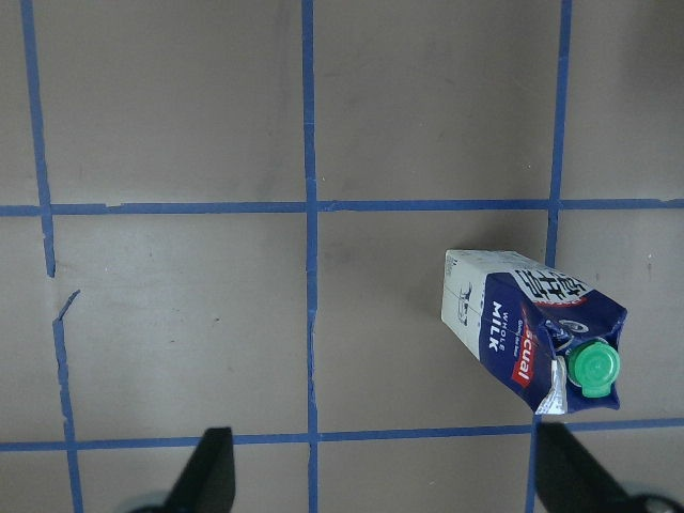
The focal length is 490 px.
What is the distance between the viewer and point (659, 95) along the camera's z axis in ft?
1.567

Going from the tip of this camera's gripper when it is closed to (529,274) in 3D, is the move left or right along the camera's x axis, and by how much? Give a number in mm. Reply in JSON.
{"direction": "right", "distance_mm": 130}

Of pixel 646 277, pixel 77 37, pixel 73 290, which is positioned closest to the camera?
pixel 77 37

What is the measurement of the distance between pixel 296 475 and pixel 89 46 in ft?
1.517

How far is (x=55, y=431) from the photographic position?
49.8 cm

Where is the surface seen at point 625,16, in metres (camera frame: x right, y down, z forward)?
(0.261, -0.223, 0.462)

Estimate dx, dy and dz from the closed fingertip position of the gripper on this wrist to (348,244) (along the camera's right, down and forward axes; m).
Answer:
(-0.010, -0.069, 0.324)

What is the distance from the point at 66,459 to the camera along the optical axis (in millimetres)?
504

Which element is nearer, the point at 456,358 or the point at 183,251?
the point at 183,251

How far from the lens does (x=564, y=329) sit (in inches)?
11.80

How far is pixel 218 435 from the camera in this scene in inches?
5.45

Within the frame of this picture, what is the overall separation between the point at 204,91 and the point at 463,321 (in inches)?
12.23

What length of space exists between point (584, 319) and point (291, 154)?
286 mm

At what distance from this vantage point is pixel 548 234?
0.495m

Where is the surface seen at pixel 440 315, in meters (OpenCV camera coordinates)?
(0.094, 0.064, 0.503)

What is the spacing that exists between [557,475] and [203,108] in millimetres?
419

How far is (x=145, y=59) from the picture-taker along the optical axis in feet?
1.447

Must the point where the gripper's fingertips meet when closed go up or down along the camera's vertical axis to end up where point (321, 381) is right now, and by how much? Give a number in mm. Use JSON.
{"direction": "down", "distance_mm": 71}

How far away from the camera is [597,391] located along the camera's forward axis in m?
0.313

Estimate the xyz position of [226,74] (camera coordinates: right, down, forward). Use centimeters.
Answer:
(-11.1, -16.2, 44.8)

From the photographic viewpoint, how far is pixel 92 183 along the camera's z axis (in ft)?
1.499

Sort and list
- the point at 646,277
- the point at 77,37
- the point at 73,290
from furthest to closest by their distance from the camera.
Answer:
1. the point at 646,277
2. the point at 73,290
3. the point at 77,37

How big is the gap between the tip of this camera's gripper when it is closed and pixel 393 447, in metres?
0.396

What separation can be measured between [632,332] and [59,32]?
627mm

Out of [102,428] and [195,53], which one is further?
[102,428]

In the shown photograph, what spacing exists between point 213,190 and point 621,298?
0.428 meters

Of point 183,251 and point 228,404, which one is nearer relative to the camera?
point 183,251
